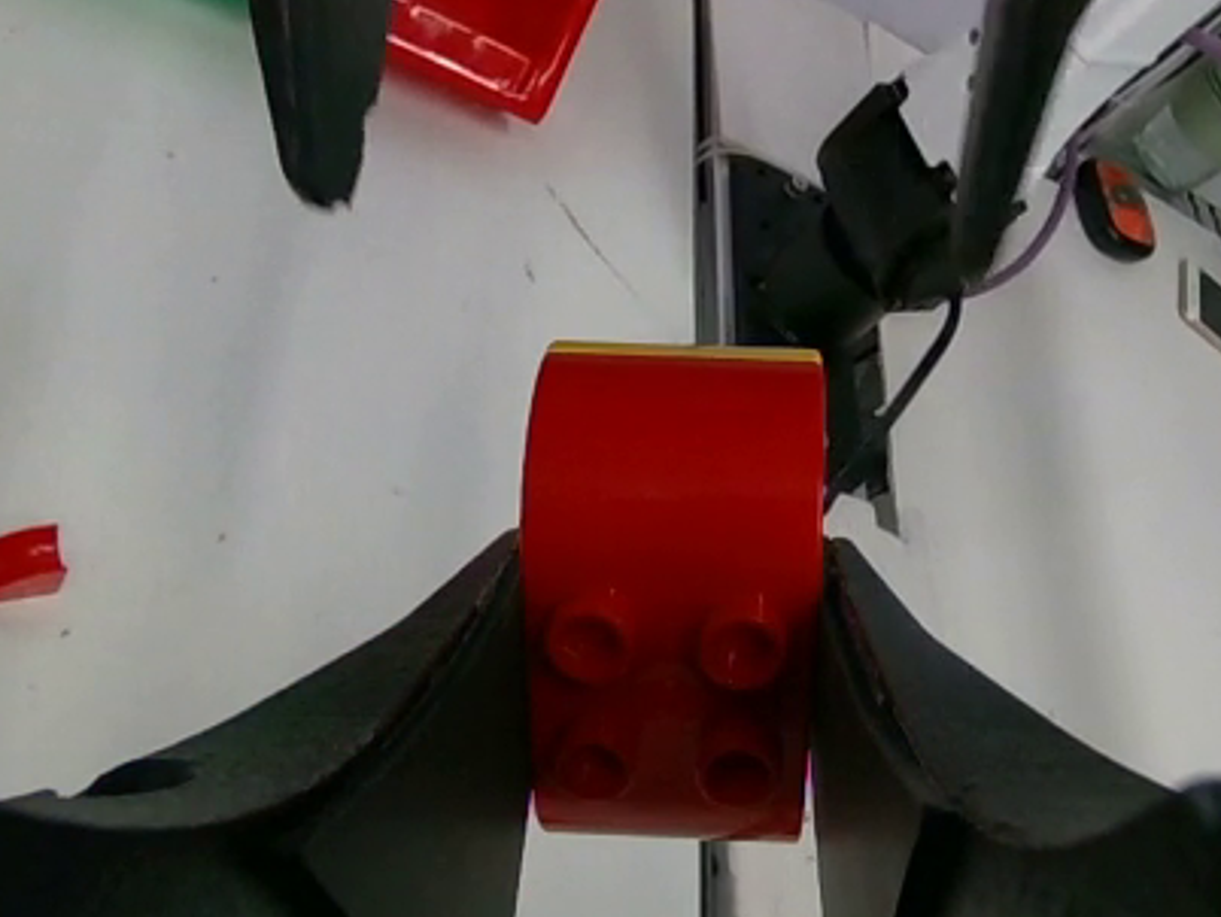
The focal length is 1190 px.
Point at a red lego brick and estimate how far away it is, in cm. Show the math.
Position in the image: (675, 463)
Opposite edges: (664, 833), (677, 350)
Apparent span = sqrt((677 - 664)^2 + (833 - 350)^2) = 483 px
Physical span: about 5.6 cm
Distance from the camera = focal length * physical span / apparent span = 1190 * 5.6 / 483 = 13.8 cm
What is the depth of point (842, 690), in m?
0.10
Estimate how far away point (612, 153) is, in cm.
62.3
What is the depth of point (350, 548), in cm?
43.3
